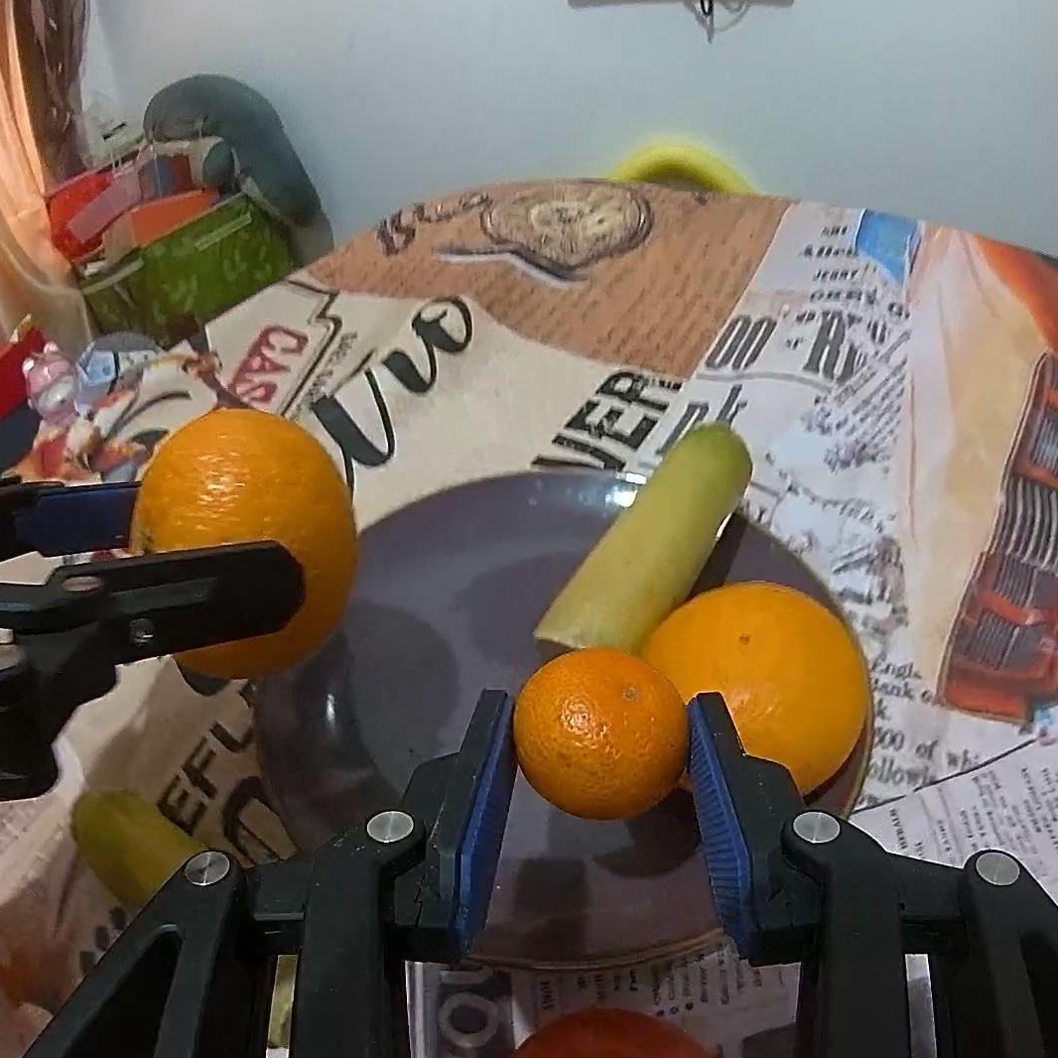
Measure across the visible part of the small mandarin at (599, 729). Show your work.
Actual size ≈ 3.2 cm
Edges: (599, 649), (599, 820)
Size in the image = 820 - 649 = 171 px
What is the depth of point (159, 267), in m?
0.980
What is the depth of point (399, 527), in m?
0.234
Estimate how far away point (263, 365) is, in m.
0.353
